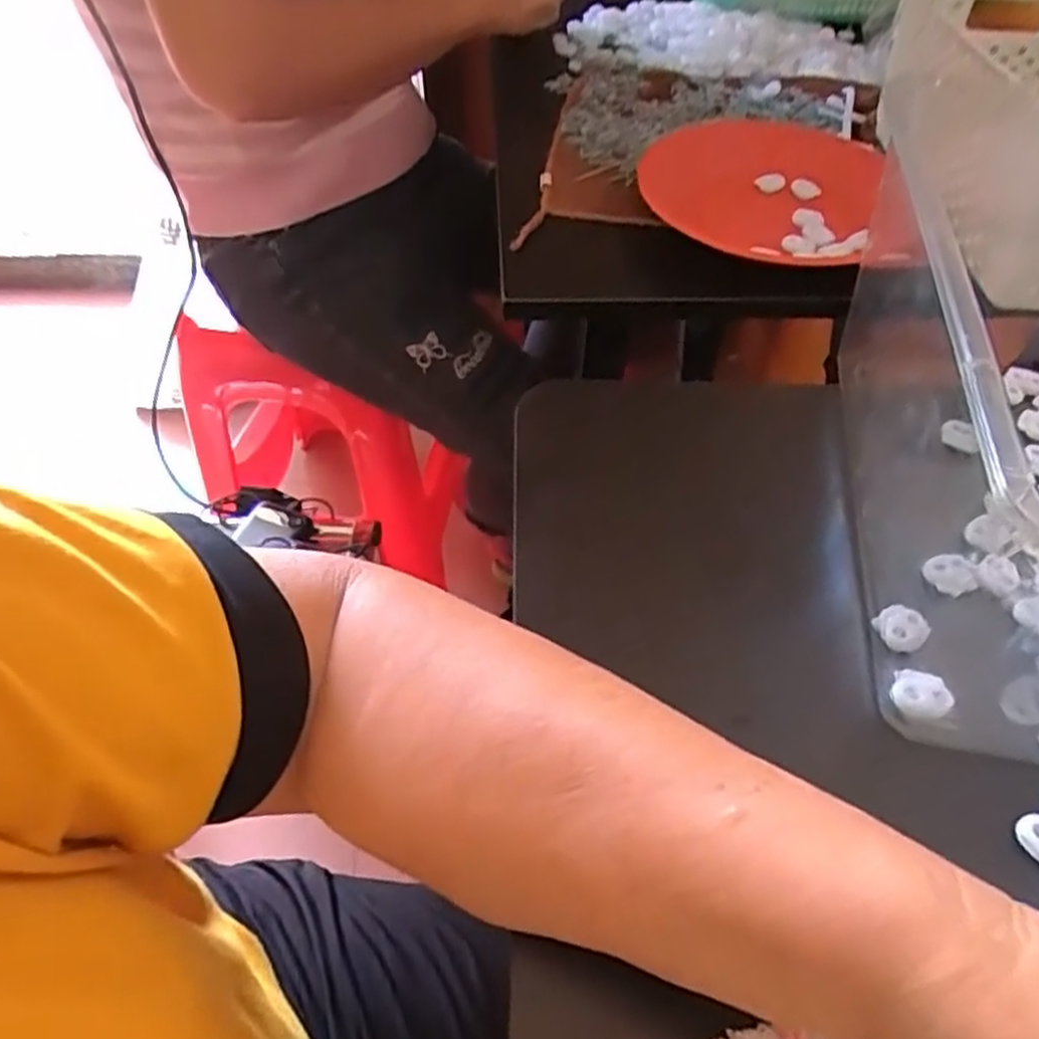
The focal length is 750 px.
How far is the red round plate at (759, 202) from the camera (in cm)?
56.4
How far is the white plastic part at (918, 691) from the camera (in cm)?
30.5
